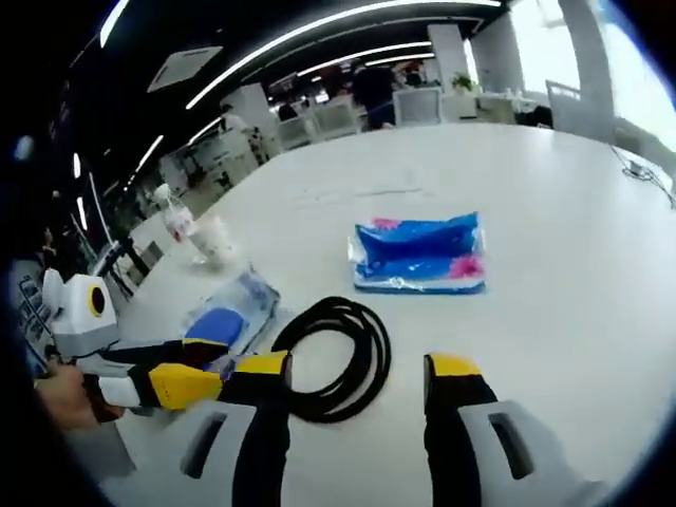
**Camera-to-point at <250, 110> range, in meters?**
3.67 m

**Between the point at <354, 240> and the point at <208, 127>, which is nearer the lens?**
The point at <354, 240>

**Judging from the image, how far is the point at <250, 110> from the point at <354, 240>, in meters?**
5.14 m

